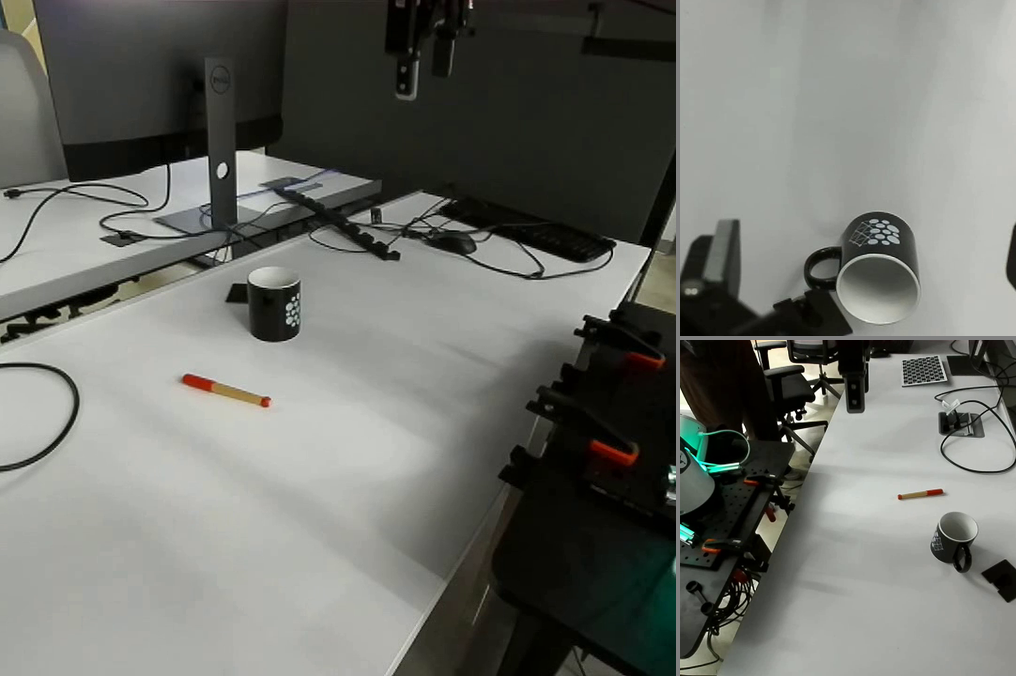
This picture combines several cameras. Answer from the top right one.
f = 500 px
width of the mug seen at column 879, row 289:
4in
